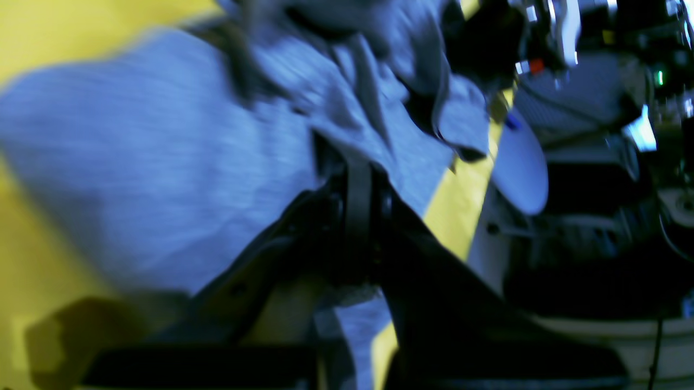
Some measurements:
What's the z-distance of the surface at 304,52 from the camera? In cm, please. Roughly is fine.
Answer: 16 centimetres
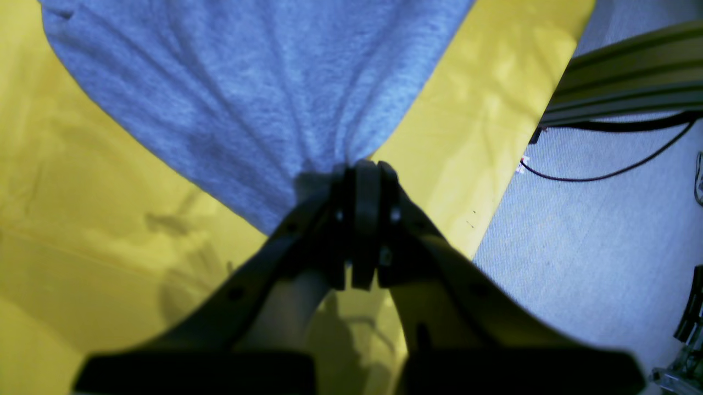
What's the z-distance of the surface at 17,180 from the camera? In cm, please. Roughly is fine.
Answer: 22 centimetres
